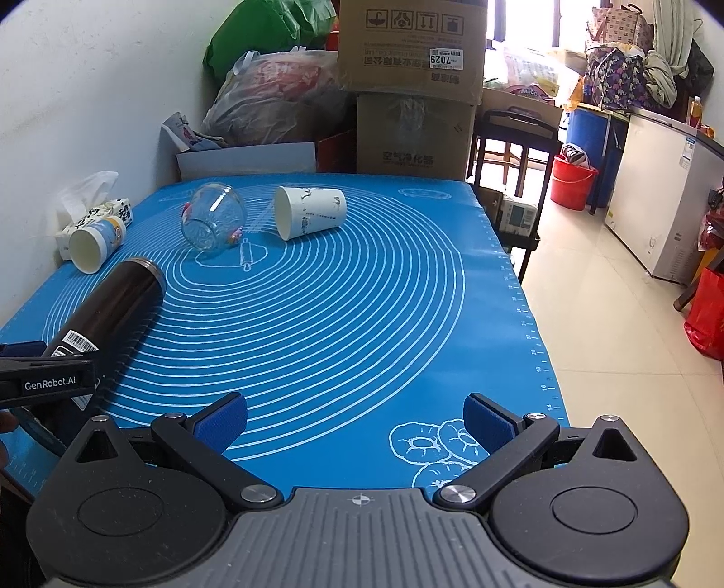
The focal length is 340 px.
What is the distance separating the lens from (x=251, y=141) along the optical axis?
25.04 inches

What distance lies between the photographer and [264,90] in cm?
60.3

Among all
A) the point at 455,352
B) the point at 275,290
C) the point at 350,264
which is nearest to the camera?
the point at 455,352

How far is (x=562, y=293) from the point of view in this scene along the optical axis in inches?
44.67

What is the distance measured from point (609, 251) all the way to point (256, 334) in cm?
189.6

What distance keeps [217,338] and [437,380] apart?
0.610 feet

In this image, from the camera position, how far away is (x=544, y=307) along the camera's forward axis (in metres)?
1.070

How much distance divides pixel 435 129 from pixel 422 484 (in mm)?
643

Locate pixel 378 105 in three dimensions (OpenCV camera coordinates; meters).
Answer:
(0.032, -0.430, 0.589)

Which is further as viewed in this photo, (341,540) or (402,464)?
(402,464)

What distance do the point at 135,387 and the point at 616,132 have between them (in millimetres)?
2586

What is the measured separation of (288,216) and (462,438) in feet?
0.987

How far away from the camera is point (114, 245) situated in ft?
1.266

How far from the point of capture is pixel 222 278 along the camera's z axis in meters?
0.344

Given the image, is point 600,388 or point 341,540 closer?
point 341,540

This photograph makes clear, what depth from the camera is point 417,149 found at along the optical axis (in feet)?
2.069

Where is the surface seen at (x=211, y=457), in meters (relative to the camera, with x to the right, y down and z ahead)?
(-0.035, 0.032, 0.067)

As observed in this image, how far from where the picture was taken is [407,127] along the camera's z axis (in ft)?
1.988

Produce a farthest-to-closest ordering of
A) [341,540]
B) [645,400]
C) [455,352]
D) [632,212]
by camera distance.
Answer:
[632,212] → [645,400] → [455,352] → [341,540]

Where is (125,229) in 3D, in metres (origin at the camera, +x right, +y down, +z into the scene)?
(-0.364, -0.135, 0.413)

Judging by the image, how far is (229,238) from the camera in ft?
1.255

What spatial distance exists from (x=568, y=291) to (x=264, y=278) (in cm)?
122.4

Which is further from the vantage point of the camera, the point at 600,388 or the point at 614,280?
the point at 614,280
